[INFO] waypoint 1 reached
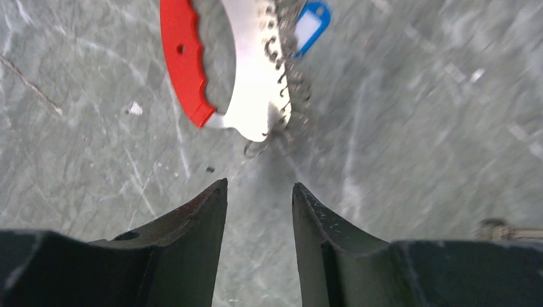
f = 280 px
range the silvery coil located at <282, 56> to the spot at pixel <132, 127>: 13.4 cm
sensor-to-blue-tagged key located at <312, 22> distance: 19.8 cm
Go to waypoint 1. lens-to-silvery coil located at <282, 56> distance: 20.2 cm
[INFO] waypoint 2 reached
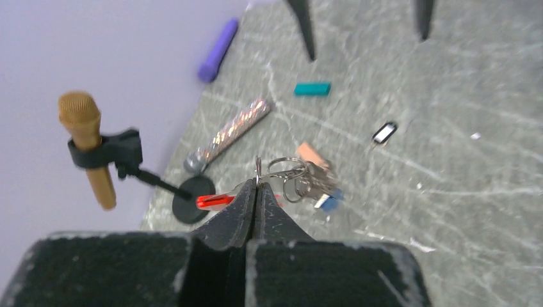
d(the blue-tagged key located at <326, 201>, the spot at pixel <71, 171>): 49.5 cm
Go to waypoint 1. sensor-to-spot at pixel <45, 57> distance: 22.3 cm
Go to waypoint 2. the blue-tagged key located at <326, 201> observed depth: 45.6 cm
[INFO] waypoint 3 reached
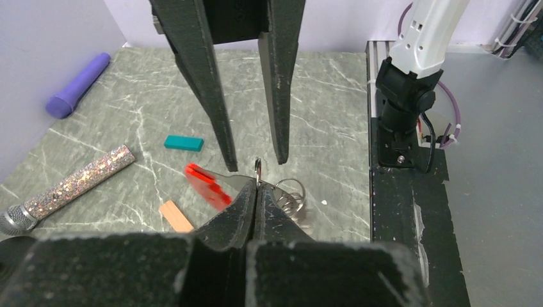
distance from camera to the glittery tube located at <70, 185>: 48.6 cm
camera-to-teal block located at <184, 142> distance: 55.1 cm
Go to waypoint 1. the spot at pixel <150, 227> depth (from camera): 8.6 cm
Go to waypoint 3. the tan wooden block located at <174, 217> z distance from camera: 45.2 cm
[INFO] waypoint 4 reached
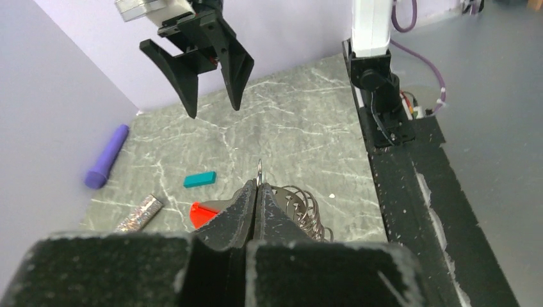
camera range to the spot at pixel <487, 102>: 48.1 cm
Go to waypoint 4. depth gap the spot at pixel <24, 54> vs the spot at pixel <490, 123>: 19.7 cm
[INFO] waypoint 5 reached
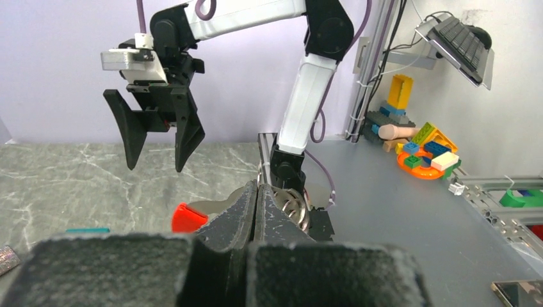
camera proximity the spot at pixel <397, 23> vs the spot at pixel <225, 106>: the spot at pixel <397, 23>
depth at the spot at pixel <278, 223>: 8.9 cm
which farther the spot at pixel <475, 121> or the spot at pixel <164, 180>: the spot at pixel <475, 121>
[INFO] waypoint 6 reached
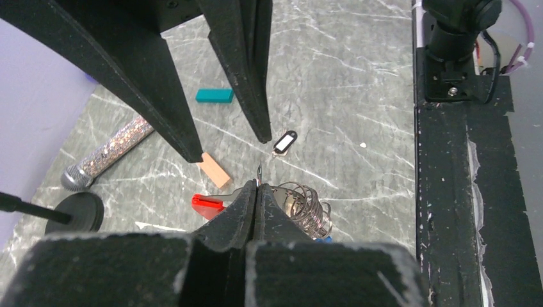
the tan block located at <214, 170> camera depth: 45.9 cm
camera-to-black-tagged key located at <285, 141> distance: 46.3 cm
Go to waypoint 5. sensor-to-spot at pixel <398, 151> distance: 83.4 cm
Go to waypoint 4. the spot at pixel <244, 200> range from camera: 11.2 cm
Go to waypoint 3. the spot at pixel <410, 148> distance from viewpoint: 49.3 cm
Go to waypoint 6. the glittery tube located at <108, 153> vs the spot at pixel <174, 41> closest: the glittery tube located at <108, 153>
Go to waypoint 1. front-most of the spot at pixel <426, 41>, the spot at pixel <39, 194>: the spot at pixel <426, 41>
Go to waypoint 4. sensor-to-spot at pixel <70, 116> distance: 73.0 cm
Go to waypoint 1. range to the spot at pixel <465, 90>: 19.9 cm
